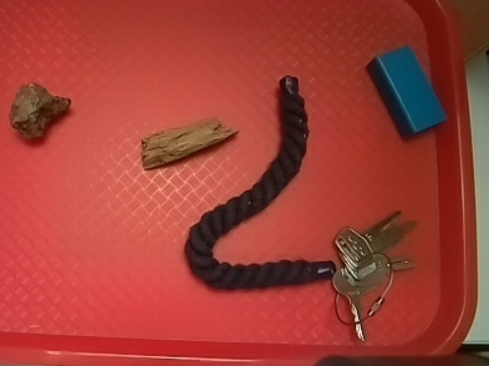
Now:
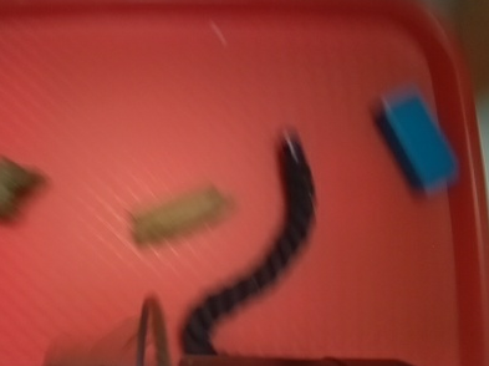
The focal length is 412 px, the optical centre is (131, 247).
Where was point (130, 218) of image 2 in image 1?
[140, 143]
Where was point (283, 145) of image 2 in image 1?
[282, 89]
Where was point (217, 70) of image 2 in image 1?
[226, 21]
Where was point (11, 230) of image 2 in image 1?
[38, 150]
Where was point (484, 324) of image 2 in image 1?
[465, 258]
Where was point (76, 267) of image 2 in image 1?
[91, 183]
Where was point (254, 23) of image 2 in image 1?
out of view
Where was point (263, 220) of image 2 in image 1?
[260, 153]
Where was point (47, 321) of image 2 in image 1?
[63, 228]
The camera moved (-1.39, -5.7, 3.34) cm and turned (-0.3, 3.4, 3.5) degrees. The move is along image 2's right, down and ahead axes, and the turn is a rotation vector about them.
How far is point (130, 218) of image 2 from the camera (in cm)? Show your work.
In image 1: (140, 143)
Lens distortion: small
Corrected for the turn = (140, 143) rotated by (0.3, -3.4, -3.5) degrees = (109, 141)
Parallax in y = 141 - 218 = -77 px
Pixels from centre = 141 - 247 = -106 px
Depth = (focal length × move down - pixels from centre × move ahead) / parallax = (412 × (-5.7) - (-106) × 3.34) / (-77) = (-2348.4 - (-354.04)) / (-77) = -1994.36 / (-77) = 25.9 cm
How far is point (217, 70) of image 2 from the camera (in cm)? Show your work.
In image 1: (226, 21)
Lens distortion: too large to triangulate
Estimated depth ≈ 27.0 cm
